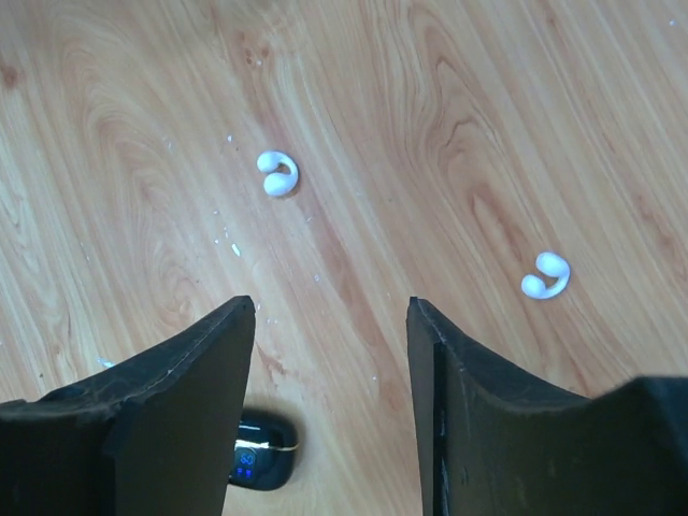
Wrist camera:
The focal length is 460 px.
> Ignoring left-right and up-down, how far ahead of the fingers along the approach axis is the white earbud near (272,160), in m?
0.142
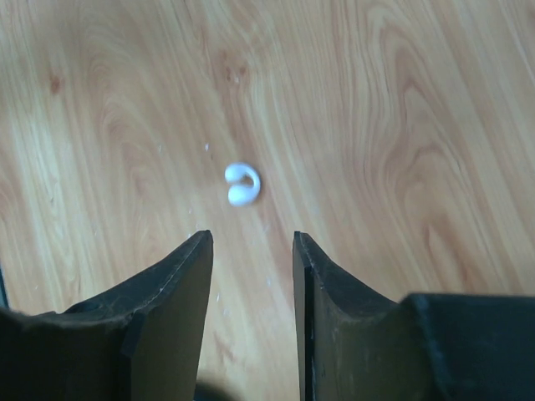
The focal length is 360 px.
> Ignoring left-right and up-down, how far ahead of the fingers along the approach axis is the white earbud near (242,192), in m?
0.072
